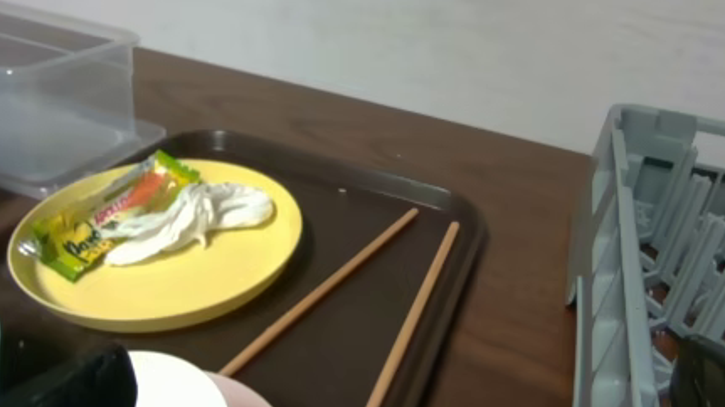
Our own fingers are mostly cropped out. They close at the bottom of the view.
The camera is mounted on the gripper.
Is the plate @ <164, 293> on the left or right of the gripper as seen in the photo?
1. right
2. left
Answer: 2. left
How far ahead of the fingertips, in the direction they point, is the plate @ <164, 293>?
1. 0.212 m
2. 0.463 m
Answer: 1. 0.212 m
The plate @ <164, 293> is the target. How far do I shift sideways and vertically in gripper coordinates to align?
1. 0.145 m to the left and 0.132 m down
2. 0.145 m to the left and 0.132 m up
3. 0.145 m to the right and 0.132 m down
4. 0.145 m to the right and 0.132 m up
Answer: 1. 0.145 m to the left and 0.132 m down
